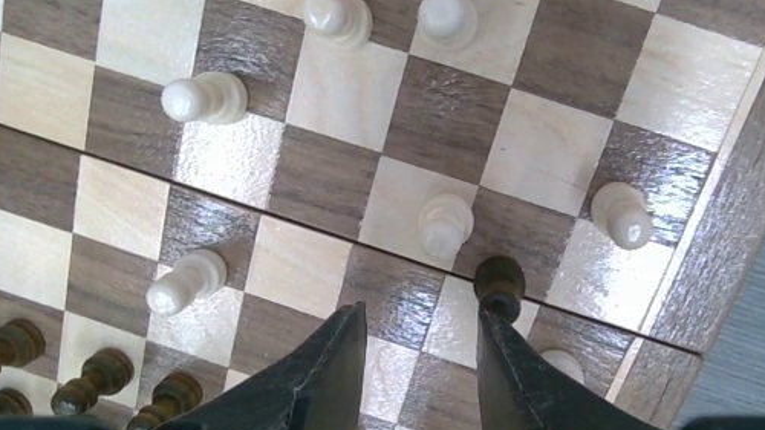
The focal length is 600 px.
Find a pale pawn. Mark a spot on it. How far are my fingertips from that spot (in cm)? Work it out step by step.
Where the fingertips would meet: at (417, 327), depth ~ 14.9 cm
Pale pawn: at (210, 98), depth ~ 15.9 cm
Ahead = object depth - fingertip depth = 15.9 - 14.9 = 1.0 cm
Right of the fingertips ~ -5.5 cm
Down from the fingertips ~ -5.9 cm
Total distance = sqrt(ahead**2 + right**2 + down**2) = sqrt(1.0**2 + (-5.5)**2 + (-5.9)**2) = 8.1 cm
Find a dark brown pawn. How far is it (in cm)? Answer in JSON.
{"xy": [17, 343], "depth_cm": 20.2}
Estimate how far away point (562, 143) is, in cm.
17.1
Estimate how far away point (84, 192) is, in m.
0.192
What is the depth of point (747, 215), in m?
0.172
